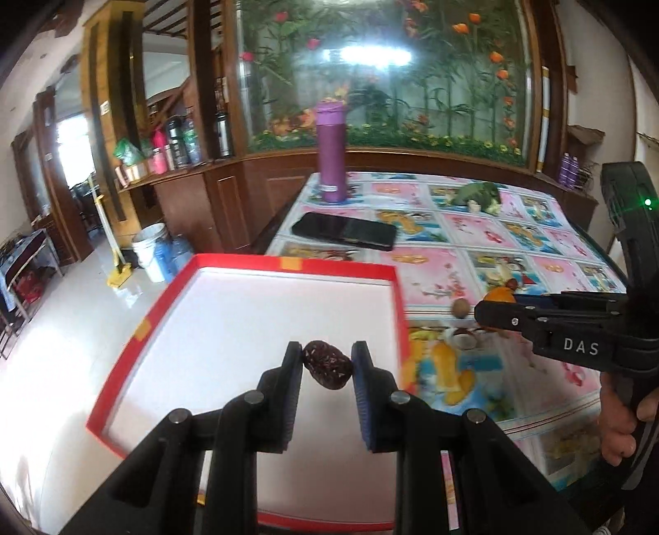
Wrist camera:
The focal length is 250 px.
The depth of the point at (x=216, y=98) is 1186mm.
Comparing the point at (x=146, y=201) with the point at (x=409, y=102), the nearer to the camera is the point at (x=409, y=102).
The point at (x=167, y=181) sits 1255mm from the camera.
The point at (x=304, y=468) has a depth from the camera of 147mm.
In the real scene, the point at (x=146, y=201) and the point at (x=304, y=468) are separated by 2181mm, point to point.
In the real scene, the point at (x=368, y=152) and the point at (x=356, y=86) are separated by 401mm, point to point.
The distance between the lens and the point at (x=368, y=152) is 1203mm.
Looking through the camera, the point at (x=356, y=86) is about 1050mm away.
